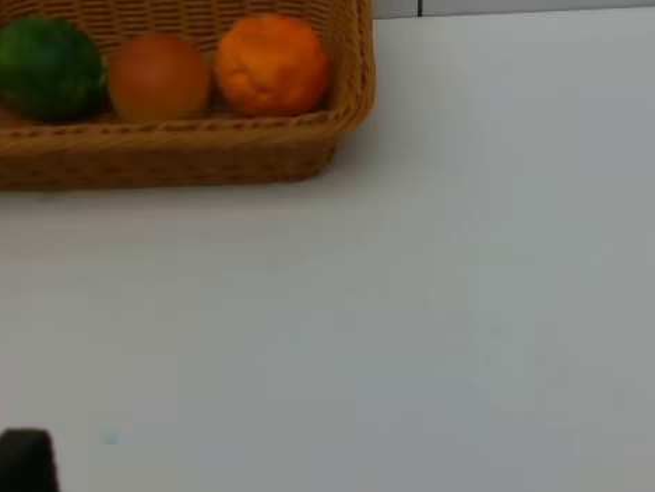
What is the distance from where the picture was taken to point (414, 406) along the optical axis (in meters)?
0.431

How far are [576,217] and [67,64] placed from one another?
0.337 m

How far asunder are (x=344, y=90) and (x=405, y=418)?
220 millimetres

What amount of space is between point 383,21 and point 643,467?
41.3 cm

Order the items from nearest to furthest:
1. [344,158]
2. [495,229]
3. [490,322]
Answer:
[490,322]
[495,229]
[344,158]

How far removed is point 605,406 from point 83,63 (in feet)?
1.265

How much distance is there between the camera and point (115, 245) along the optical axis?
0.523m

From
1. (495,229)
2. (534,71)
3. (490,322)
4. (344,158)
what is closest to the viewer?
(490,322)

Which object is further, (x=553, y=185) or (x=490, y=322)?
(x=553, y=185)

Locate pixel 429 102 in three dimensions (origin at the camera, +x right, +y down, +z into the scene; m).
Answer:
(0.073, -0.103, 0.603)

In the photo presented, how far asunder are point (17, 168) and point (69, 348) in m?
0.126

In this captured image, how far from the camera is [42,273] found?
511 mm

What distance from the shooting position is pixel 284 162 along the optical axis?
527 mm

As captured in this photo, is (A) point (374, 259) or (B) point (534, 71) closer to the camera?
(A) point (374, 259)

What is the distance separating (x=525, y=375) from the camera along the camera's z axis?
0.439 metres

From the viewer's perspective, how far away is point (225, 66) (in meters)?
0.553

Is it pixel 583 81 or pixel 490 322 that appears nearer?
pixel 490 322

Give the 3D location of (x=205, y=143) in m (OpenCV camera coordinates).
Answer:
(-0.070, -0.059, 0.486)

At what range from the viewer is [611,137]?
565 mm

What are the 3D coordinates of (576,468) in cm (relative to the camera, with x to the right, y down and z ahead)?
(11.9, 10.7, 40.1)

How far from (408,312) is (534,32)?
0.970 ft

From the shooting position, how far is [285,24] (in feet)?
1.833

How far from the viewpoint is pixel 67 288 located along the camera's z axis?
0.501 metres
